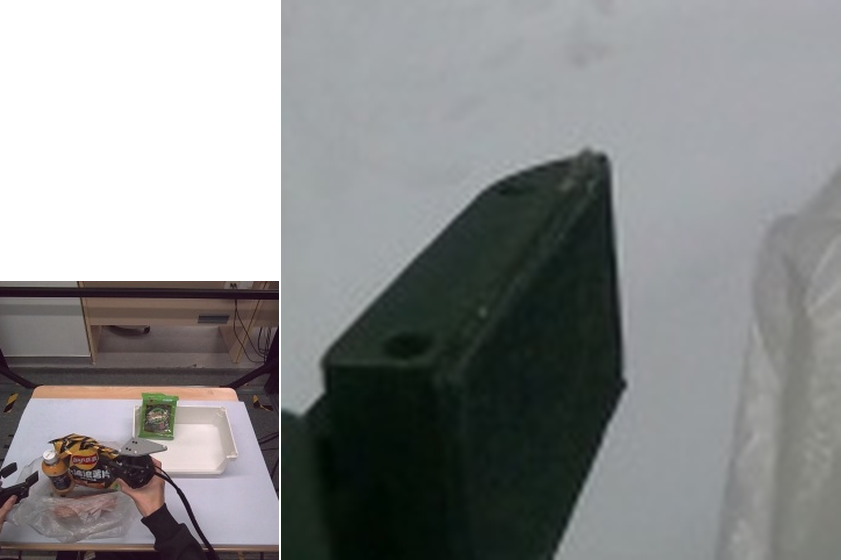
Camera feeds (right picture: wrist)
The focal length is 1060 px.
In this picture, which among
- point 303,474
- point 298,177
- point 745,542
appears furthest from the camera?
point 298,177

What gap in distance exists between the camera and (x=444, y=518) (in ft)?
0.243

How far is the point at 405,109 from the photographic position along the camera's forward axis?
0.934 ft

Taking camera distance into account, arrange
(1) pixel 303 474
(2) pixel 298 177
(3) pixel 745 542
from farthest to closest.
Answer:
(2) pixel 298 177 > (3) pixel 745 542 > (1) pixel 303 474

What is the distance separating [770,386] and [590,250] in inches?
4.87

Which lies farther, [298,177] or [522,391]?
[298,177]

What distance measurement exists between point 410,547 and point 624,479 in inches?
5.39

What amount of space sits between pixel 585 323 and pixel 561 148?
177mm

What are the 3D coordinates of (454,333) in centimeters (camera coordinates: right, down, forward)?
(-0.6, 0.3, 7.5)

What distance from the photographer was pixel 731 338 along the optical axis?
0.226 metres

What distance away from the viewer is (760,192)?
0.825 feet

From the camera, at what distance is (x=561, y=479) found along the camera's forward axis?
92 millimetres

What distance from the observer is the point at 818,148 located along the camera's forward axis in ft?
0.849

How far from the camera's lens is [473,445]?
2.94 inches

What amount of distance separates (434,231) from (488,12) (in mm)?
83

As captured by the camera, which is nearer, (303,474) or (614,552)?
(303,474)

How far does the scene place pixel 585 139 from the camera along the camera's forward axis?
0.271 metres

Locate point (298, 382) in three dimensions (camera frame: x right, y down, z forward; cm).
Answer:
(-4.9, 1.9, 23.4)

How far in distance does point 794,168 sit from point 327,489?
198mm

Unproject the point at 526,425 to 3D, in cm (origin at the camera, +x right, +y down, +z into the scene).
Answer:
(-0.2, 1.1, 8.4)

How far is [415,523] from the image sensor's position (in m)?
0.075
